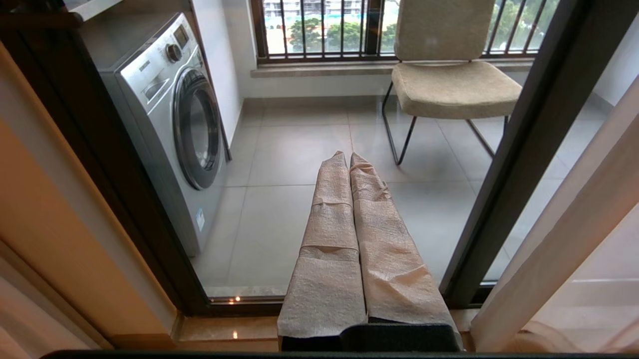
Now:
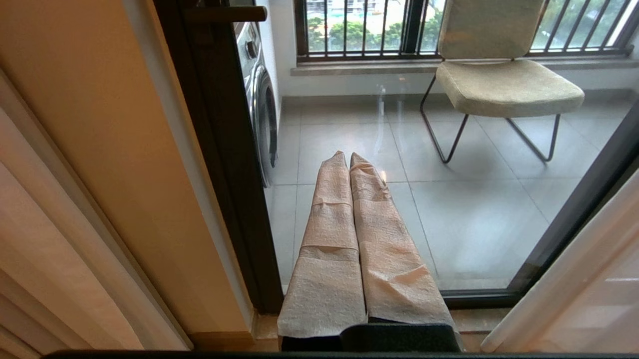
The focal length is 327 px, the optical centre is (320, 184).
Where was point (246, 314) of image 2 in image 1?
[165, 316]
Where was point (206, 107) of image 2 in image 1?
[67, 108]
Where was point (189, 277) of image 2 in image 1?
[90, 279]
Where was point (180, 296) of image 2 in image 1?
[88, 298]
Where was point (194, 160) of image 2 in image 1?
[64, 162]
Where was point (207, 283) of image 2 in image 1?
[110, 286]
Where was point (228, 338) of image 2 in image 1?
[150, 341]
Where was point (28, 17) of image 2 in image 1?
out of view
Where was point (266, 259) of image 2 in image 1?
[178, 262]
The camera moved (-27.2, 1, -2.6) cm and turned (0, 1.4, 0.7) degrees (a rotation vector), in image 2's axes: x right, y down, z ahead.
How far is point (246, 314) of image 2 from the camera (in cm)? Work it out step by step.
Same point in image 1: (165, 316)
Lens distortion: small
With the camera's turn undone = (165, 316) rotated by (0, -1.4, -0.7) degrees = (157, 320)
Parallax in x = 157 - 246 = -89 px
Pixels from centre = 157 - 320 = -163 px
Depth = (focal length · move right - pixels from centre · move ahead) / parallax = (327 · (-27.2) - (-163) · (-2.6)) / (-89) = (-8894.4 - 423.8) / (-89) = -9318.2 / (-89) = 104.7 cm
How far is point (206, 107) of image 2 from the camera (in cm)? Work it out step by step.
Same point in image 1: (67, 108)
Lens distortion: small
With the camera's turn undone = (67, 108) rotated by (0, -1.4, -0.7) degrees = (53, 110)
Parallax in x = 53 - 206 = -153 px
Pixels from centre = 53 - 320 = -267 px
Depth = (focal length · move right - pixels from centre · move ahead) / parallax = (327 · (-27.2) - (-267) · (-2.6)) / (-153) = (-8894.4 - 694.2) / (-153) = -9588.6 / (-153) = 62.7 cm
